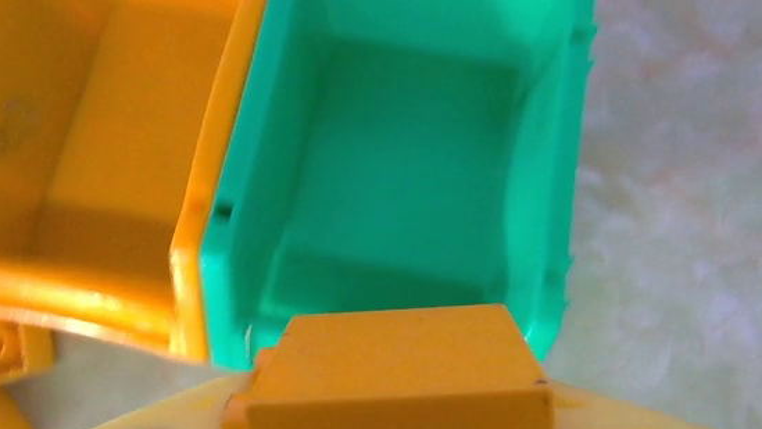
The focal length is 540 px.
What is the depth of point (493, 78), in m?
0.274
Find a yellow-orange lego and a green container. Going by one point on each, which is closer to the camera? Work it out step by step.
Yellow-orange lego: at (412, 414), depth ≈ 6.4 cm
Green container: at (397, 175), depth ≈ 26.3 cm
Comparison: 6.4 < 26.3
Closer: yellow-orange lego
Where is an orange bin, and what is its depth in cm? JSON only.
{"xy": [92, 46], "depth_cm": 27.8}
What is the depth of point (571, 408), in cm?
7.3
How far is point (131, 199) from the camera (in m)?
0.263
